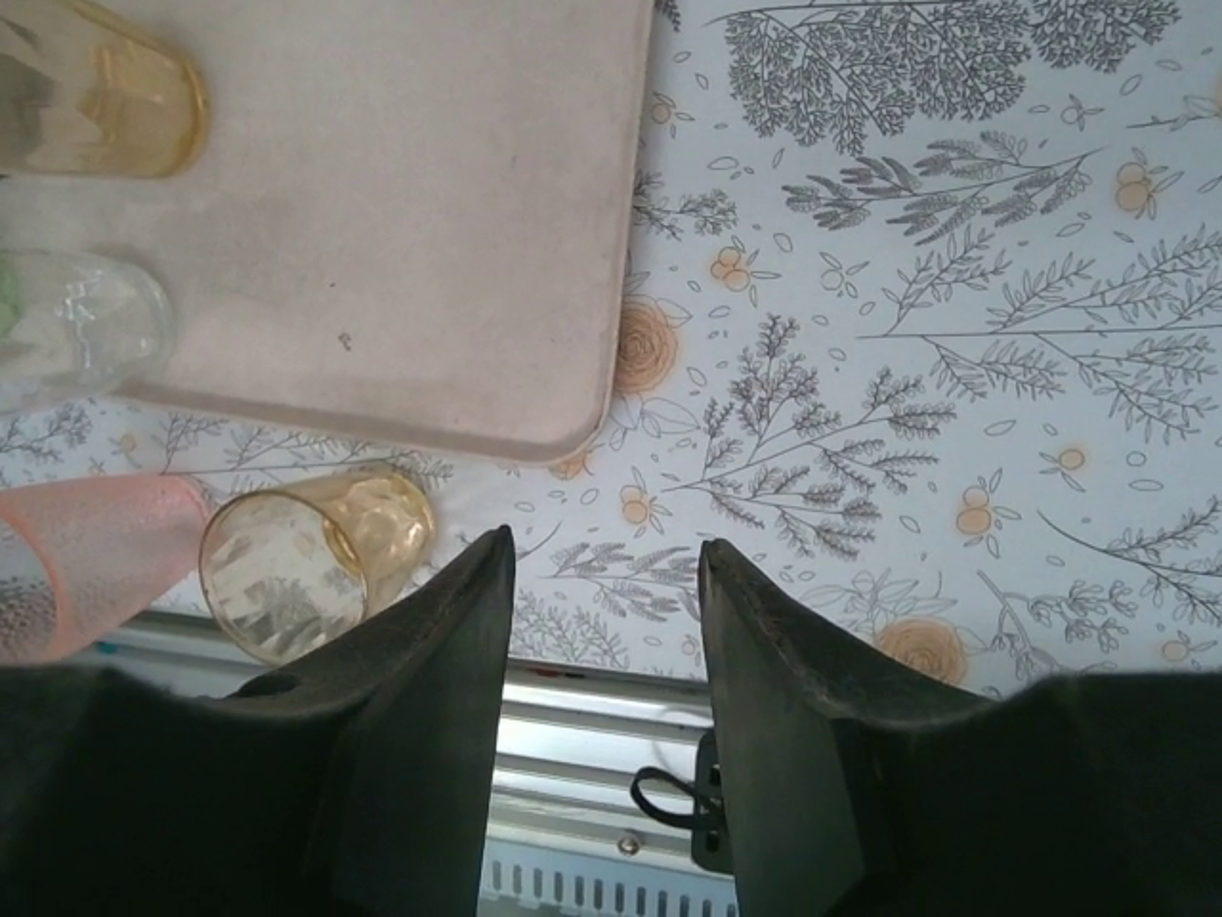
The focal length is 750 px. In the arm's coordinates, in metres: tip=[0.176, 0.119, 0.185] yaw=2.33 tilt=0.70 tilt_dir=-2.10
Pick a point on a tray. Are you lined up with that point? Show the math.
Tray: at (438, 230)
Where the gripper would land, going straight down: (709, 421)
Error right in the picture ≈ -0.117 m
Error up in the picture ≈ 0.079 m
Picture right, in the arm's axes = (cos(yaw), sin(yaw)) = (cos(2.33), sin(2.33)) = (-0.688, 0.725)
Picture up, in the arm's axes = (-sin(yaw), cos(yaw)) = (-0.725, -0.688)
Move = error right · picture right + error up · picture up = -0.117 · (-0.688, 0.725) + 0.079 · (-0.725, -0.688) = (0.023, -0.139) m
Target = tip + move = (0.176, 0.119) + (0.023, -0.139) = (0.199, -0.020) m
Length of the move = √(0.023² + (-0.139)²) = 0.141 m
Lined up (within 0.02 m)? 0.141 ≥ 0.02, so no
